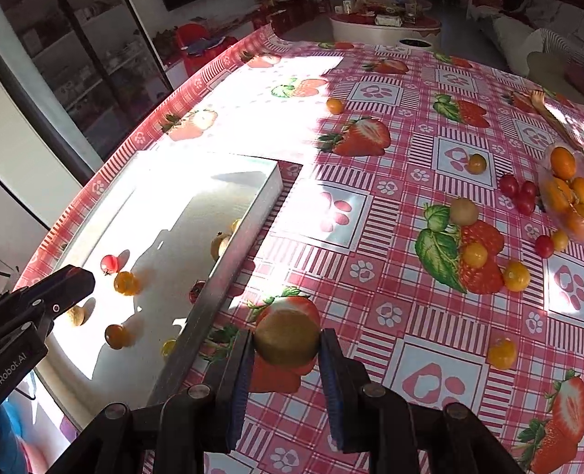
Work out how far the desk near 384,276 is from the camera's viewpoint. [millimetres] Depth: 208 millimetres.
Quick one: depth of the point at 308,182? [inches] Close to 11.0 inches.
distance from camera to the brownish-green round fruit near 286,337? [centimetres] Maybe 10.8 centimetres.
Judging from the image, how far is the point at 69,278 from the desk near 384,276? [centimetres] Approximately 22.7 centimetres.
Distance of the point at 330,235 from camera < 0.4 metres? yes
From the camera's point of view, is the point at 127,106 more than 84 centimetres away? yes
